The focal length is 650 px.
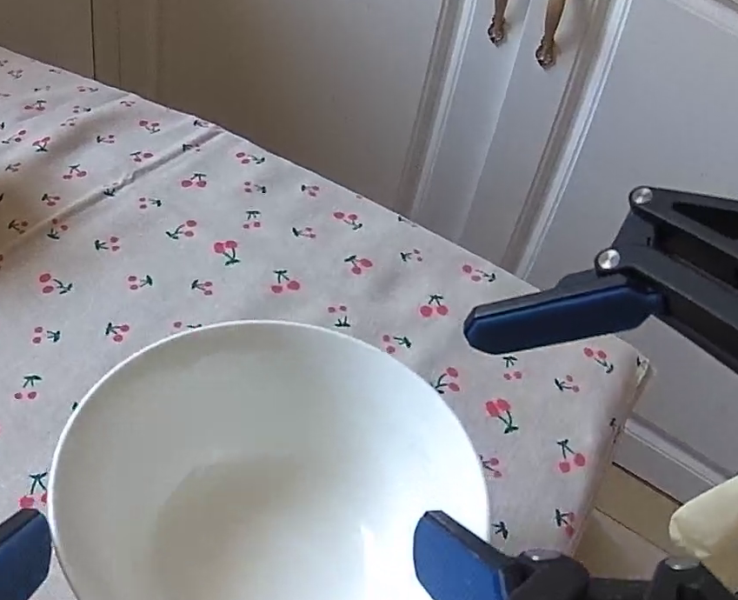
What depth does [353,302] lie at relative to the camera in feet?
1.022

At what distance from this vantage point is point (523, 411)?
283mm

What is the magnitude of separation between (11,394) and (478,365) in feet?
0.676

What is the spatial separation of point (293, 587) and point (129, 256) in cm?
20.3

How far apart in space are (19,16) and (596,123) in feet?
2.480

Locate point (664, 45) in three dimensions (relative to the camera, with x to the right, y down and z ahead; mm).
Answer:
(298, -248, 554)

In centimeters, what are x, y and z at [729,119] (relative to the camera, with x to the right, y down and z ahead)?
(36.4, -18.2, 55.4)

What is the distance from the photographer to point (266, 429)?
0.567ft

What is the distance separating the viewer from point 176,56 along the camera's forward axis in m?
0.870

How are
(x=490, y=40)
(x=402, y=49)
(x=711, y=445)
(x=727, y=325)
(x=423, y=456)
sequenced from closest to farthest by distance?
(x=727, y=325)
(x=423, y=456)
(x=490, y=40)
(x=402, y=49)
(x=711, y=445)

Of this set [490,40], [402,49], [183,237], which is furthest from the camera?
[402,49]

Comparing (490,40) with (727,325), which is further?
(490,40)

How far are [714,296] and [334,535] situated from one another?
0.120 m

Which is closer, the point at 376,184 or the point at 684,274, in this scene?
the point at 684,274

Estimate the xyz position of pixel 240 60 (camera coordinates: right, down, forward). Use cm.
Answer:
(-16.1, -32.7, 82.6)

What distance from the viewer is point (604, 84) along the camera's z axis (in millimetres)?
609

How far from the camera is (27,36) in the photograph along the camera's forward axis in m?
0.787

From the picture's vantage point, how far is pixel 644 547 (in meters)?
0.821

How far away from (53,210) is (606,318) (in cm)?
28.2

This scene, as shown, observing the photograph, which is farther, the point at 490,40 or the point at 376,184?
the point at 376,184

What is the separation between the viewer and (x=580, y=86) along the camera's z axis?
2.046 ft

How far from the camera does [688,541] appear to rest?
170 mm

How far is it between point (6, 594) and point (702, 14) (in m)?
0.660
